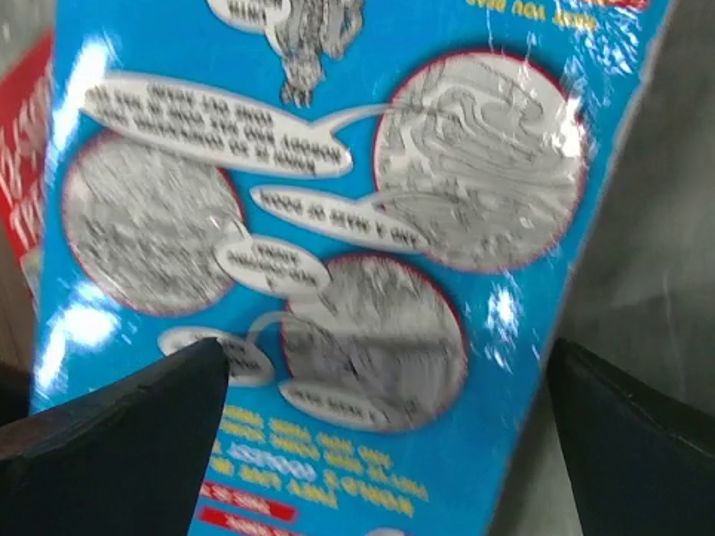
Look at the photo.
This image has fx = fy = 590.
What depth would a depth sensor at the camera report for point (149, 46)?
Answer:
129 mm.
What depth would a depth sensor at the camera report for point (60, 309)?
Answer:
159 mm.
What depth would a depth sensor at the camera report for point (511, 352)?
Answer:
125 mm.
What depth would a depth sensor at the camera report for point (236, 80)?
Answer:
125 mm.
